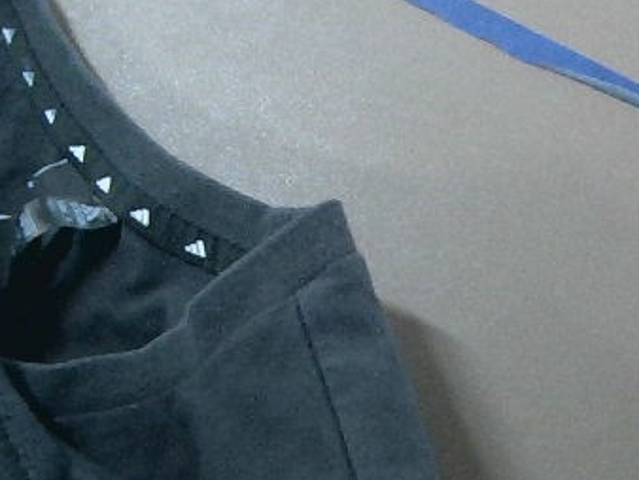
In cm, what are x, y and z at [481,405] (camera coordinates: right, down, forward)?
(4.2, 4.3, 22.5)

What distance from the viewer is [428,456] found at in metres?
0.18

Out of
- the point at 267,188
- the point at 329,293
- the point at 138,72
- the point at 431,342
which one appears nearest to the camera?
the point at 329,293

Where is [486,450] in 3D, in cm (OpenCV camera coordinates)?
(4.3, 5.4, 22.1)

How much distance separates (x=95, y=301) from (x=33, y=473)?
0.181 feet

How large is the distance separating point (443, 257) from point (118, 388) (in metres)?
0.09

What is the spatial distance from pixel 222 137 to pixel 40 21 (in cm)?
7.5

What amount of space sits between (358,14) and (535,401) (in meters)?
0.13

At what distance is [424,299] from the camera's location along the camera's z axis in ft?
0.78

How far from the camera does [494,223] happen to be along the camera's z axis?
0.24 metres

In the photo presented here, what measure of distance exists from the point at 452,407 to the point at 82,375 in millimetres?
98

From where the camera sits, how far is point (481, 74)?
0.844 feet

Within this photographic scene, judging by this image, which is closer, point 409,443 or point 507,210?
point 409,443

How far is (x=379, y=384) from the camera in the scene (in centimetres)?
18.8

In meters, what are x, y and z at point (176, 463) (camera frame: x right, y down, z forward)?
(-0.036, 0.056, 0.217)

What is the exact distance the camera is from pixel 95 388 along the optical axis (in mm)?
230

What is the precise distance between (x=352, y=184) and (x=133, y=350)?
0.08 meters

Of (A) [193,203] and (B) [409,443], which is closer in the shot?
(B) [409,443]

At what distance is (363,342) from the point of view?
19.3cm

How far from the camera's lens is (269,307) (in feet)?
0.68

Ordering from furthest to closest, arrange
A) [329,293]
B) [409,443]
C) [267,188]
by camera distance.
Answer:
[267,188] → [329,293] → [409,443]

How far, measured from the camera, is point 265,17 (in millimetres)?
283
